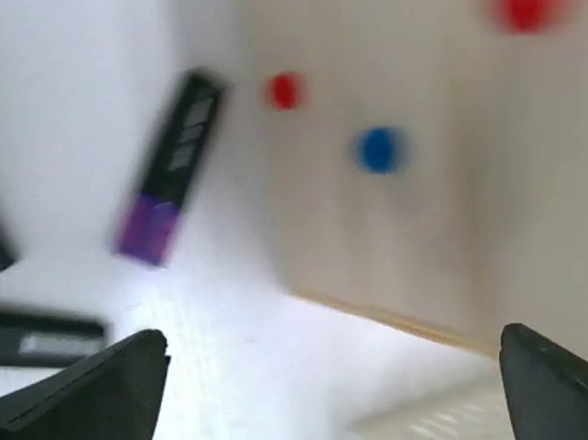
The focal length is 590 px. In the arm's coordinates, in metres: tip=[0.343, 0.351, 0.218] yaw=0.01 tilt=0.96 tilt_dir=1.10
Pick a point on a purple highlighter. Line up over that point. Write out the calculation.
Purple highlighter: pixel (183, 138)
Going straight down, the gripper lands at: (147, 286)
Offset right in the picture ≈ 0.016 m
Offset up in the picture ≈ 0.075 m
Picture right, in the arm's axes = (cos(yaw), sin(yaw)) = (cos(0.01), sin(0.01)) = (1.000, 0.010)
Picture up, in the arm's axes = (-sin(yaw), cos(yaw)) = (-0.010, 1.000)
Move = offset right × picture right + offset up × picture up = 0.016 × (1.000, 0.010) + 0.075 × (-0.010, 1.000) = (0.015, 0.075) m
Goal = tip + move = (0.343, 0.351) + (0.015, 0.075) = (0.358, 0.426) m
Length of the move = √(0.015² + 0.075²) = 0.076 m
Lined up before moving (within 0.02 m)? 0.076 ≥ 0.02, so no
